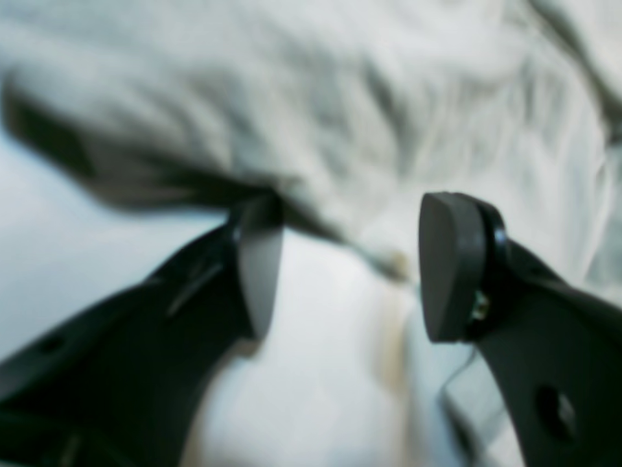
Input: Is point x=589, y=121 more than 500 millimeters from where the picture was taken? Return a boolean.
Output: False
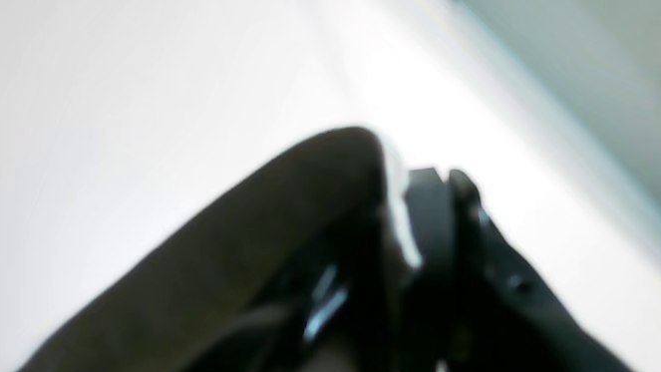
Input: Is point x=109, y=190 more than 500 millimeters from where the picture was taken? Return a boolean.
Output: False
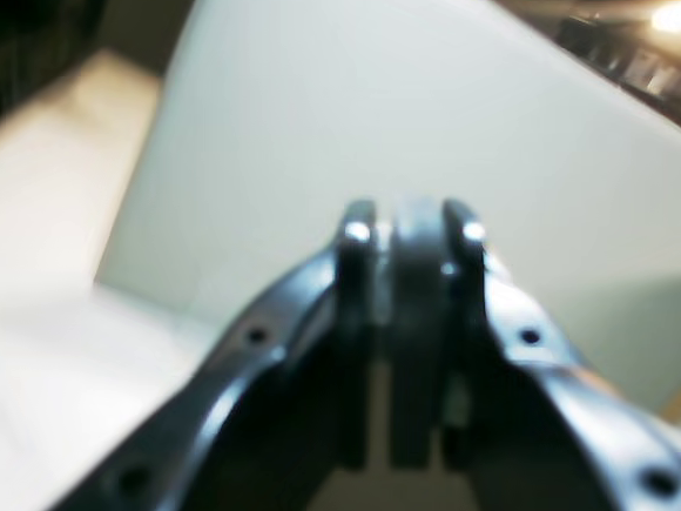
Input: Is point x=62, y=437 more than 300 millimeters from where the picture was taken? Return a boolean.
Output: True
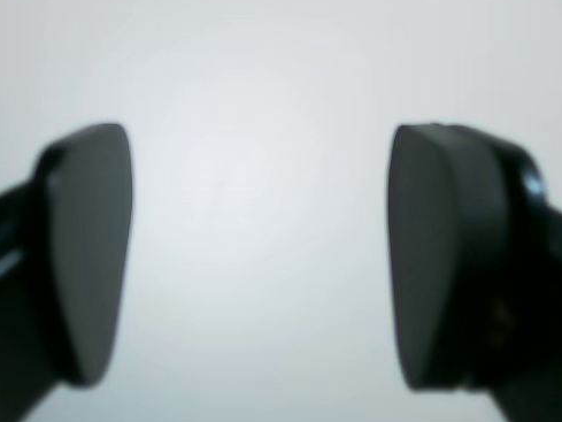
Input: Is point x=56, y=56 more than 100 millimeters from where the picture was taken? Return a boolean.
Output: True
